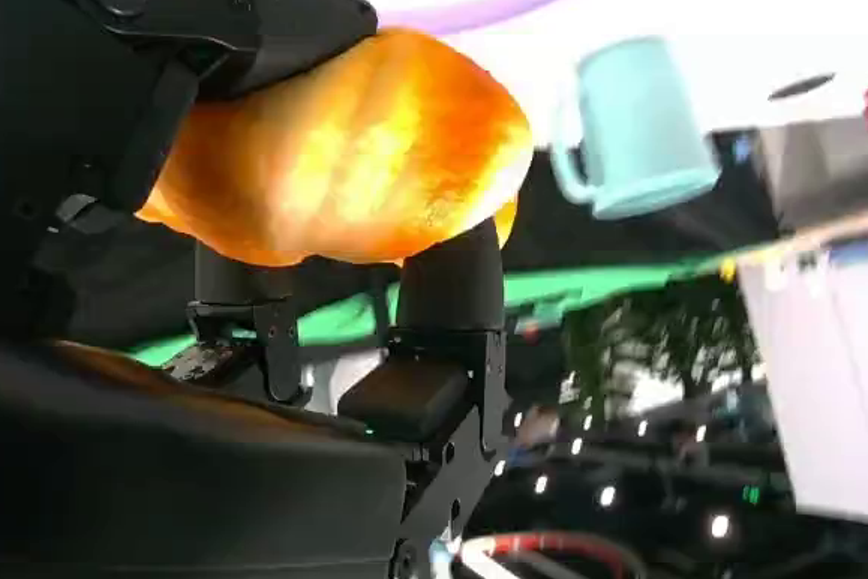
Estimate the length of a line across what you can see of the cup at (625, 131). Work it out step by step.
Actual size ≈ 8.9 cm
Endpoints: (552, 162), (689, 105)
Size in the image = √((689 − 552)² + (162 − 105)²) = 148 px
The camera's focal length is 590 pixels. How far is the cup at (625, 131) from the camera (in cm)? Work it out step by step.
Depth = focal length × actual size / size in the image = 590 × 8.9 / 148 = 35.5 cm
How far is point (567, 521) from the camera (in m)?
4.34
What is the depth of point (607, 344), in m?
4.03
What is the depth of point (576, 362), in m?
4.04
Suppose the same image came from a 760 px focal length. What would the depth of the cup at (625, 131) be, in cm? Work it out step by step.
Depth = focal length × actual size / size in the image = 760 × 8.9 / 148 = 45.7 cm
